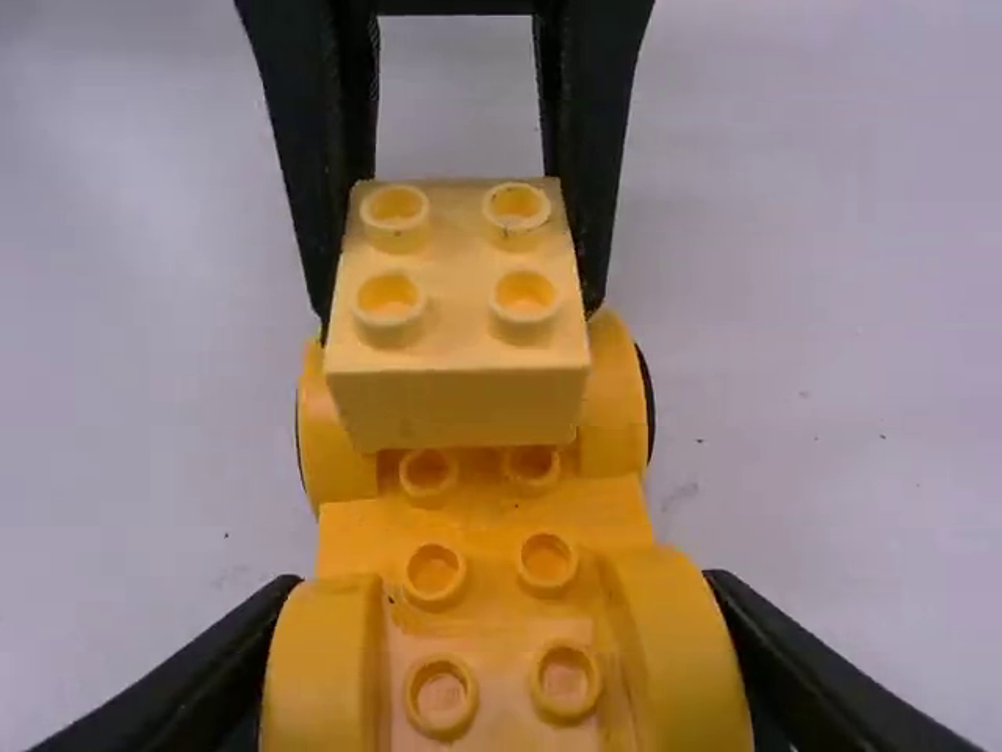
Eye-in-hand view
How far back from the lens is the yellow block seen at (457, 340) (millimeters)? Somewhere near 77mm.
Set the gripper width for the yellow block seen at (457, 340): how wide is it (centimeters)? Just about 3.2cm.
